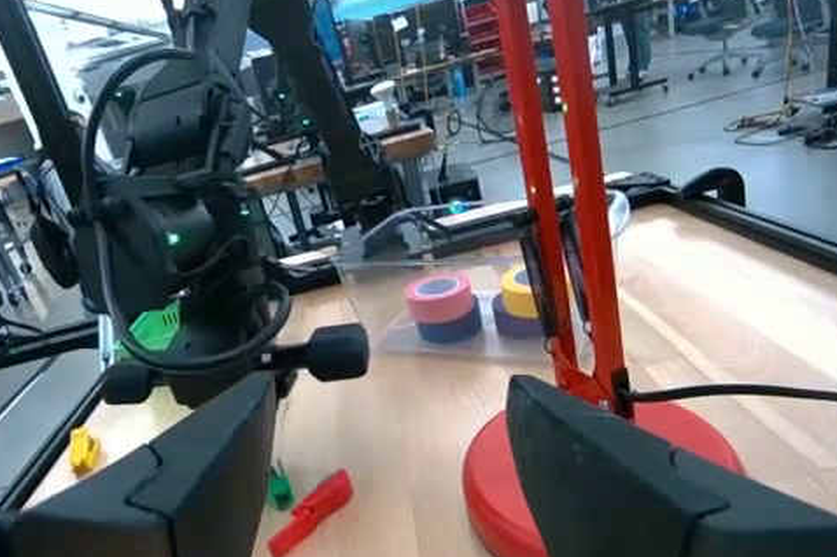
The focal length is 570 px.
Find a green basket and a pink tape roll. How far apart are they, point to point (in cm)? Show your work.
Green basket: pixel (156, 324), depth ≈ 35.7 cm
Pink tape roll: pixel (440, 295), depth ≈ 47.7 cm
Offset in the image plane ≈ 20.0 cm
Depth offset = 47.7 − 35.7 = 12.0 cm
Straight-line distance = √(offset in the image plane² + depth offset²) = √(20.0² + 12.0²) = 23.3 cm
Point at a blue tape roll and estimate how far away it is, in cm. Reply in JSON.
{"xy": [459, 330], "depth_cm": 49.4}
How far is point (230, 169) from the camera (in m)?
0.35
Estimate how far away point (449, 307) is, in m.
0.48
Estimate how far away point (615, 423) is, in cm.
8.3
